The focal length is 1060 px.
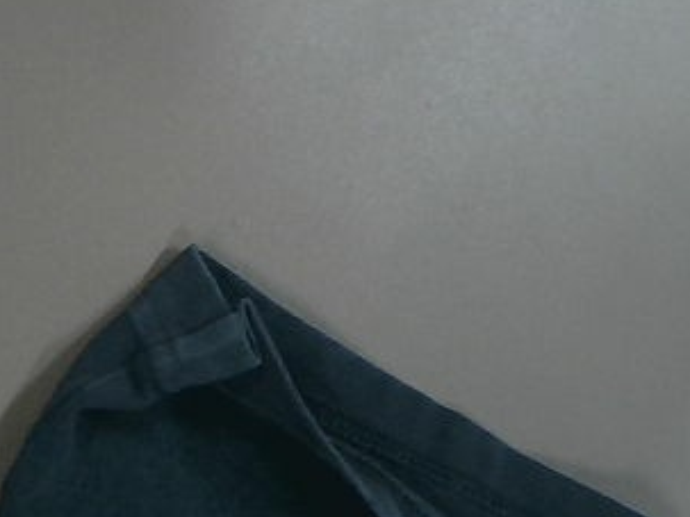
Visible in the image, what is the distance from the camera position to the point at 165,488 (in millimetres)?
266

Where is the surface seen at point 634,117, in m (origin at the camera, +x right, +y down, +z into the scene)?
(0.098, -0.048, 0.353)

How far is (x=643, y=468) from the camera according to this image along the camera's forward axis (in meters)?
0.353

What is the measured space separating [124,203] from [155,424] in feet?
0.179

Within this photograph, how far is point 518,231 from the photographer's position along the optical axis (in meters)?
0.327

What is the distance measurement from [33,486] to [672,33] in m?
0.254

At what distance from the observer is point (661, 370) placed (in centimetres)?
35.7

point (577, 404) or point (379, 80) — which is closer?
point (379, 80)

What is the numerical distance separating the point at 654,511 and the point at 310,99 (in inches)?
7.14

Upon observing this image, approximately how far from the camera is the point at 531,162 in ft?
1.082

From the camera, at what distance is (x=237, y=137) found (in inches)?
11.03

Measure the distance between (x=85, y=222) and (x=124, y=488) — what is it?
6.4cm

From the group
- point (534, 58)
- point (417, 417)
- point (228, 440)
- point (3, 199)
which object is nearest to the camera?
point (3, 199)

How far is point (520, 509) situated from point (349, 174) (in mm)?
112

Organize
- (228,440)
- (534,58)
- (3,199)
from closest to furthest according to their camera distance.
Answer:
(3,199), (228,440), (534,58)

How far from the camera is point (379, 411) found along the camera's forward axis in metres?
0.293

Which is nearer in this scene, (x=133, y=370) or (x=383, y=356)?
(x=133, y=370)

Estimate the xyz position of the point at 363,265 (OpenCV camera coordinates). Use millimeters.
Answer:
(5, 2, 299)

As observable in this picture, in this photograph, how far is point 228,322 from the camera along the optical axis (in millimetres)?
266

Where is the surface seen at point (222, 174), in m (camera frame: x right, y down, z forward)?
(-0.032, -0.022, 0.278)

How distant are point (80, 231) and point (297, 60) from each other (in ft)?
0.248

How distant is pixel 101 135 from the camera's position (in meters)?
0.261
